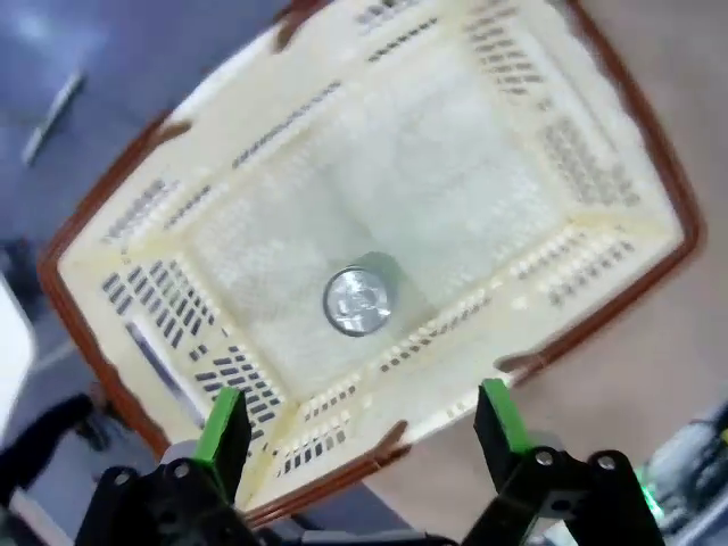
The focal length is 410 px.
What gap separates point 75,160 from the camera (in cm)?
118.5

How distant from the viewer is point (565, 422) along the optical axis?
43.0 centimetres

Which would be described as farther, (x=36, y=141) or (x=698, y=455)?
(x=36, y=141)

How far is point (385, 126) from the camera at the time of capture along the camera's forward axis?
38.8 cm

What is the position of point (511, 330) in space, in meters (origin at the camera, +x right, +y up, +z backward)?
(0.102, -0.035, -0.272)

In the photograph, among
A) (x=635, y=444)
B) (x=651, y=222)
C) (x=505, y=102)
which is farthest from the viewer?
(x=635, y=444)

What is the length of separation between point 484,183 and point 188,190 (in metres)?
0.278

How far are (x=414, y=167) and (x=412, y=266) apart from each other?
0.099m

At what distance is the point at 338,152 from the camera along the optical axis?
1.305ft

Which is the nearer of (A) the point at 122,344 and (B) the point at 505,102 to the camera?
(A) the point at 122,344

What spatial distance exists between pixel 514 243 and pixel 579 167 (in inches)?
4.50

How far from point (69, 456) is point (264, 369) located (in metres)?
1.790

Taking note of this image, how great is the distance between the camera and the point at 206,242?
0.428 m

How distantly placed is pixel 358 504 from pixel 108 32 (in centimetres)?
193.2

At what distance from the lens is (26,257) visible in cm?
127.4

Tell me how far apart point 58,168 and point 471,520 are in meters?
1.641

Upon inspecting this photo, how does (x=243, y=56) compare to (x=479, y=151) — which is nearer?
(x=243, y=56)

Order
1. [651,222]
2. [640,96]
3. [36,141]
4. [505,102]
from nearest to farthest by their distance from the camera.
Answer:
[640,96] < [651,222] < [505,102] < [36,141]

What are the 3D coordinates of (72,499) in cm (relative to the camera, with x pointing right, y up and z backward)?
(-151.8, -115.1, -153.6)

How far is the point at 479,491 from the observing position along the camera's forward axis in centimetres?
45.6

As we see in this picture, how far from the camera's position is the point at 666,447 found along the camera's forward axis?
0.556 metres

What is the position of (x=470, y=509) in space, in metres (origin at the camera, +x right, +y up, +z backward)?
(0.138, -0.296, -0.462)

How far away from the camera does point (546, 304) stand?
270mm
